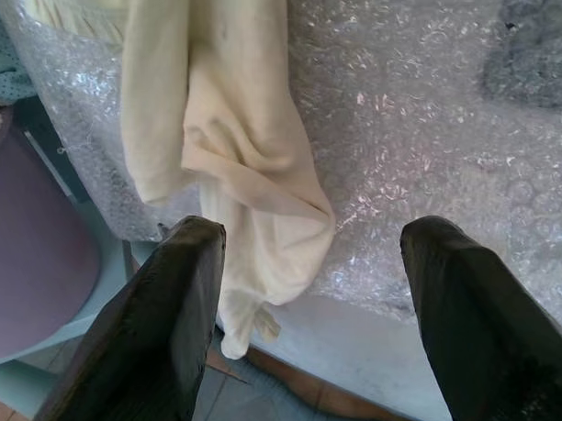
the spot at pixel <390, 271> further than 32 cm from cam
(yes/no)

No

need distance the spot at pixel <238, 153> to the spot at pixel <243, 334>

21.7 cm

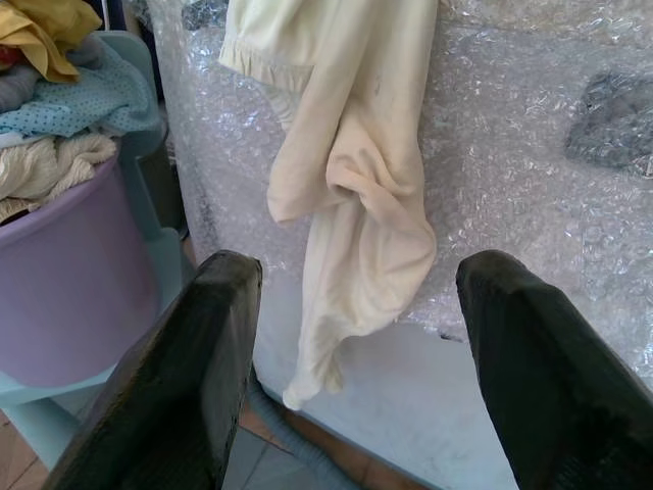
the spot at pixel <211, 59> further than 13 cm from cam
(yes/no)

Yes

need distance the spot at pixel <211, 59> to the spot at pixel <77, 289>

32.7 cm

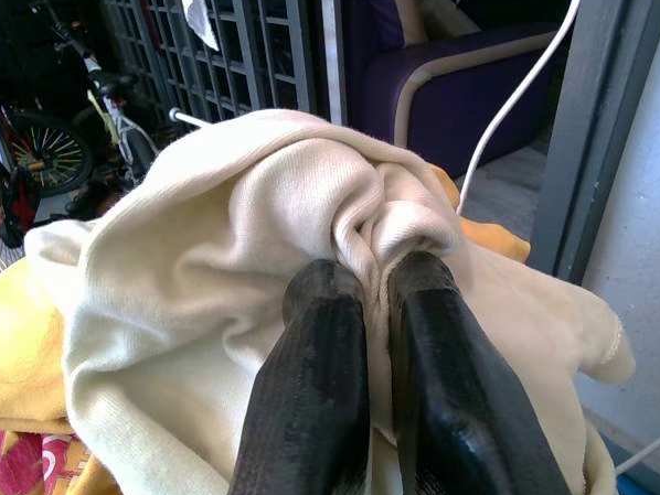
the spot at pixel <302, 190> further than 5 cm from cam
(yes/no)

Yes

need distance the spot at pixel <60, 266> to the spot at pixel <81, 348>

7.3 cm

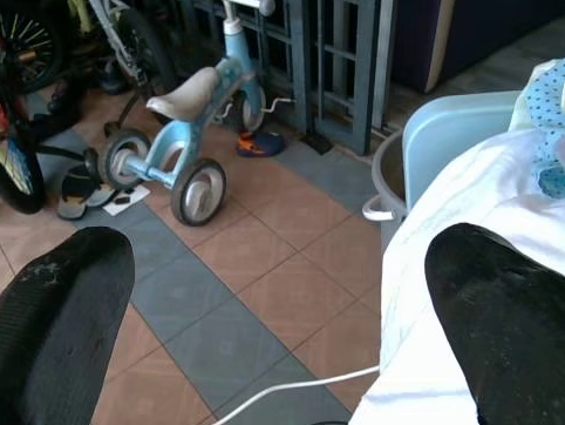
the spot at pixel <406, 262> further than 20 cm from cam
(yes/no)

Yes

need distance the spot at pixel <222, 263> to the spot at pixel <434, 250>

105.7 cm

